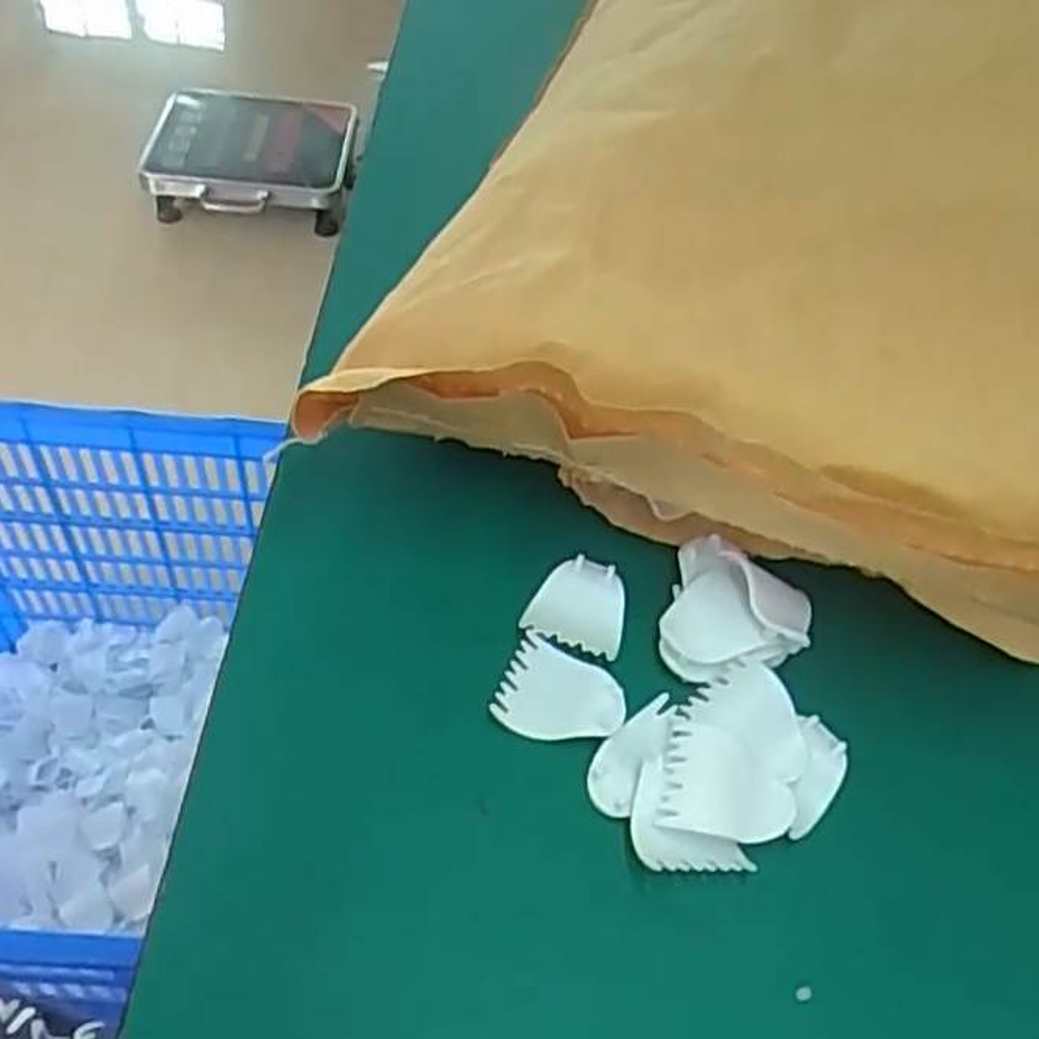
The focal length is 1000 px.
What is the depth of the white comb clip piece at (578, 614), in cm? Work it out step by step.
Edge pixels: (524, 610), (620, 644)
True span ≈ 4.1 cm
Apparent span = sqrt((620 - 524)^2 + (644 - 610)^2) = 102 px
Depth = focal length * true span / apparent span = 1000 * 4.1 / 102 = 40.2 cm
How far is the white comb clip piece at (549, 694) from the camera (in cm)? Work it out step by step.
Edge pixels: (504, 673), (617, 729)
True span ≈ 4.7 cm
Apparent span = sqrt((617 - 504)^2 + (729 - 673)^2) = 126 px
Depth = focal length * true span / apparent span = 1000 * 4.7 / 126 = 37.3 cm
